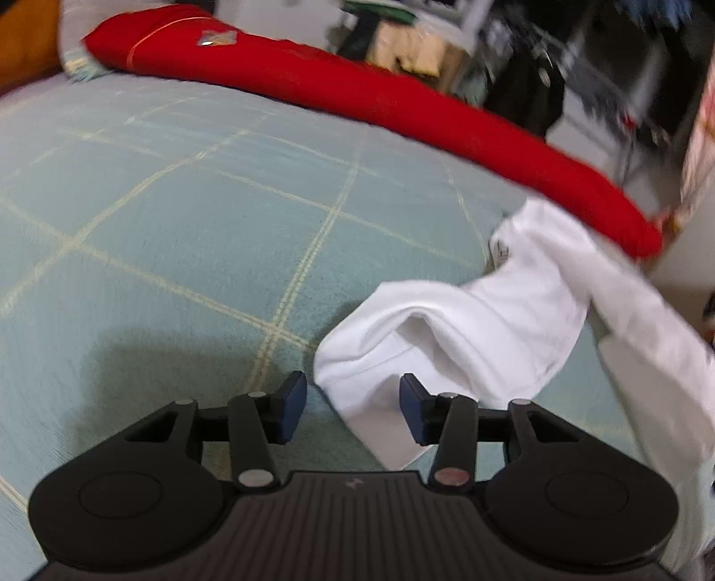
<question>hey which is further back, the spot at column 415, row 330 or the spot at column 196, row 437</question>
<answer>the spot at column 415, row 330</answer>
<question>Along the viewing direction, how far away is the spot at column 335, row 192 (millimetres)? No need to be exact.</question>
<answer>approx. 322 mm</answer>
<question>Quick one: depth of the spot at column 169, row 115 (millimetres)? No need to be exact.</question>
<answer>approx. 364 mm</answer>
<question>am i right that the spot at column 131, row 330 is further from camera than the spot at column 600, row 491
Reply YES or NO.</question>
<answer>YES</answer>
